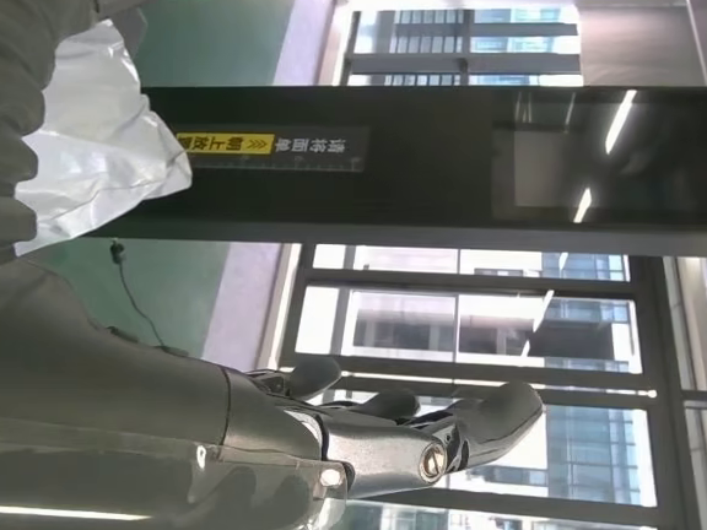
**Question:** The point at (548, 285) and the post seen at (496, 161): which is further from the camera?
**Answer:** point at (548, 285)

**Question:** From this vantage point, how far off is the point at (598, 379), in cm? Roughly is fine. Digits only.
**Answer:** 198

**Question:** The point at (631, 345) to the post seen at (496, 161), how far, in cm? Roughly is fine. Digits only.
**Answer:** 198

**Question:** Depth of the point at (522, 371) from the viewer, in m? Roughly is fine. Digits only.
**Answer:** 2.07

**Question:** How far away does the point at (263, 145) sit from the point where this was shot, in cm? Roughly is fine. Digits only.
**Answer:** 41

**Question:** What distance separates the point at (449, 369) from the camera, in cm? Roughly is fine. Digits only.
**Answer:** 217

